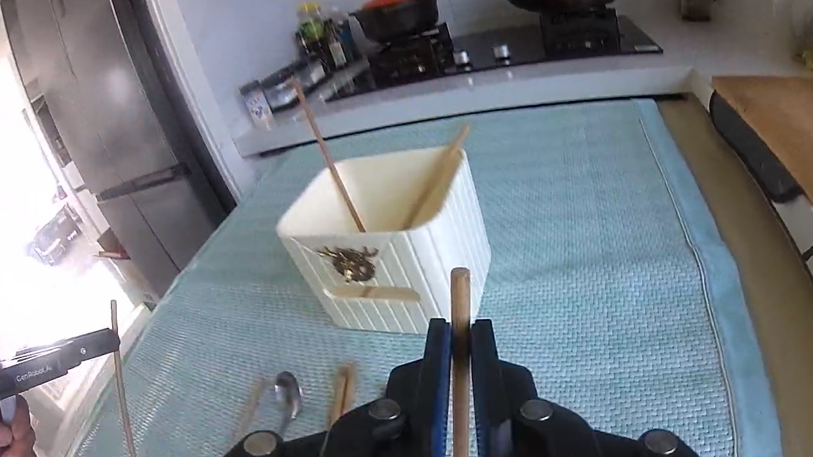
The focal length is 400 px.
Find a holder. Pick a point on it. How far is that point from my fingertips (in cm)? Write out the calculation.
Where the fingertips would meet: pixel (461, 333), depth ≈ 12.9 cm
Holder: pixel (425, 255), depth ≈ 29.7 cm
Ahead = object depth - fingertip depth = 29.7 - 12.9 = 16.8 cm
Right of the fingertips ≈ -2.5 cm
Down from the fingertips ≈ -1.2 cm
Distance = sqrt(ahead^2 + right^2 + down^2) = sqrt(16.8^2 + (-2.5)^2 + (-1.2)^2) = 17.0 cm
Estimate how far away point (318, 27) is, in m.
1.110
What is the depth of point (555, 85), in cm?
66.8
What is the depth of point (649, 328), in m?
0.308
